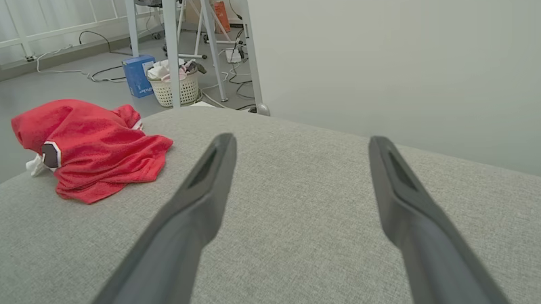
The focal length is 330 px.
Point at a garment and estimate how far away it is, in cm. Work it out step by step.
Location: (91, 149)
Opposite edges: (79, 100), (114, 194)
Apparent size = √((114 − 79)² + (194 − 100)²) = 100 px
Physical size ≈ 11.9 cm
Depth = focal length × physical size ÷ apparent size = 330 × 11.9 ÷ 100 = 39.3 cm
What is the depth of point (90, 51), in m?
2.951
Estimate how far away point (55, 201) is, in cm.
38.3
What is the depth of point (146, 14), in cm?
317.0
